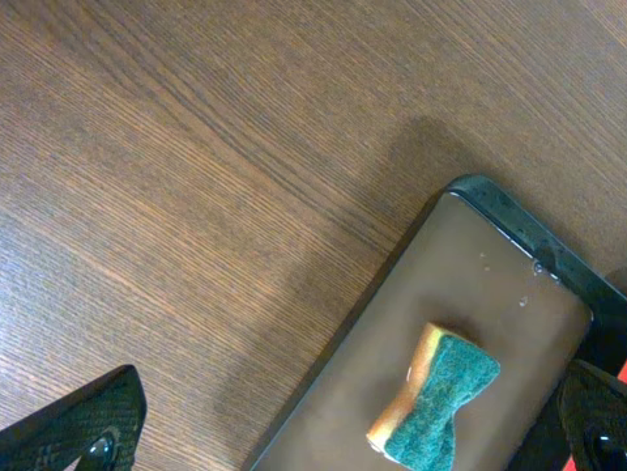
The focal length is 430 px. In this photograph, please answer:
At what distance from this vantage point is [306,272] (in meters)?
0.288

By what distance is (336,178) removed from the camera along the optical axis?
29.2 centimetres

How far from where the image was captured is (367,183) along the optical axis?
29.6cm

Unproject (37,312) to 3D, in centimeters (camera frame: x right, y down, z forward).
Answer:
(-16.2, 4.5, 26.4)

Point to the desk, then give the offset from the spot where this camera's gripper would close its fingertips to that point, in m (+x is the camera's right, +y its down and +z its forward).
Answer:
(132, 158), offset (-0.119, -0.081, 0.178)

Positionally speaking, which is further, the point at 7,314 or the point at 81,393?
the point at 7,314

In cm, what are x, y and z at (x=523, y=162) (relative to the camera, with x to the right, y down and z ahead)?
(16.3, -5.7, 31.6)

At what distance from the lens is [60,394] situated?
265 mm

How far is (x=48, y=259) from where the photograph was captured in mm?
265

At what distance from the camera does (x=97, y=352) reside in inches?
10.57

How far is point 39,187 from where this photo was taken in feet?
0.870

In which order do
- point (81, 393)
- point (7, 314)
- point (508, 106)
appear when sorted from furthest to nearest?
point (508, 106), point (7, 314), point (81, 393)

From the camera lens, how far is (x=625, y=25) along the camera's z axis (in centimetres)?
33.3

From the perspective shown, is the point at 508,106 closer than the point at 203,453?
No

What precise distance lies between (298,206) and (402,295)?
0.096 meters

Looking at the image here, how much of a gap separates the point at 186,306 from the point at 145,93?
0.445 ft

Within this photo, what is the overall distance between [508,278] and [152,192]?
0.258m

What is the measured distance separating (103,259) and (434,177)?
0.738ft
